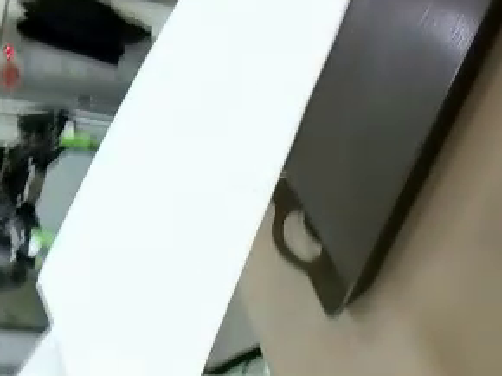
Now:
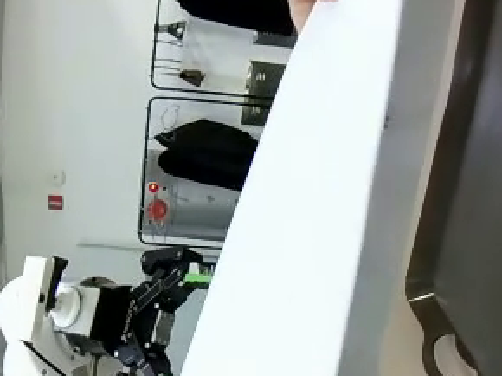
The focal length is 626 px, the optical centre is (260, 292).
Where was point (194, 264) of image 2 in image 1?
[69, 124]
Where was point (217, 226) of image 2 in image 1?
[70, 94]
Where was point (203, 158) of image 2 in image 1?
[63, 24]
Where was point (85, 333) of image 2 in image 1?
out of view
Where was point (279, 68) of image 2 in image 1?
out of view
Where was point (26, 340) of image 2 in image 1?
out of view
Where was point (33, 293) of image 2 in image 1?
out of view
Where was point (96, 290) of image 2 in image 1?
out of view
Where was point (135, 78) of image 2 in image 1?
out of view
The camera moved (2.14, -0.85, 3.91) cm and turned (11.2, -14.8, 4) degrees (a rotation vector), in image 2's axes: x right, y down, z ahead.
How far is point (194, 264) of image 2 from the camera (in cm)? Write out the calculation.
Match in image 1: (69, 124)
Lens distortion: too large to triangulate
Estimated depth ≈ 56.1 cm
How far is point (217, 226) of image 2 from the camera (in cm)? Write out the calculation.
Match in image 1: (70, 94)
Lens distortion: too large to triangulate
Estimated depth ≈ 439.1 cm
